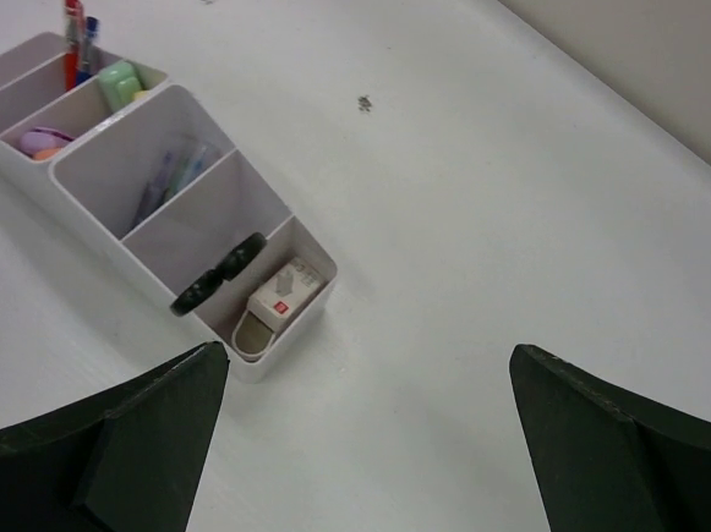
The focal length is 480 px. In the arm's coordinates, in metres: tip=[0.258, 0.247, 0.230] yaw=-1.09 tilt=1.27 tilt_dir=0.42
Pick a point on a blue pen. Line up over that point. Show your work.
Blue pen: pixel (88, 62)
Where the gripper would land: (305, 436)
Error right in the image ≈ -0.168 m
Error up in the image ≈ 0.227 m
Image right, in the arm's axes = (cos(yaw), sin(yaw)) = (cos(-1.09), sin(-1.09)) = (0.462, -0.887)
Image up, in the arm's axes = (-sin(yaw), cos(yaw)) = (0.887, 0.462)
Move = error right × image right + error up × image up = -0.168 × (0.462, -0.887) + 0.227 × (0.887, 0.462) = (0.124, 0.254) m
Goal = tip + move = (0.258, 0.247) + (0.124, 0.254) = (0.382, 0.501) m
Distance to move = √(0.124² + 0.254²) = 0.283 m
Lined up before the move (within 0.02 m)? 0.283 ≥ 0.02, so no
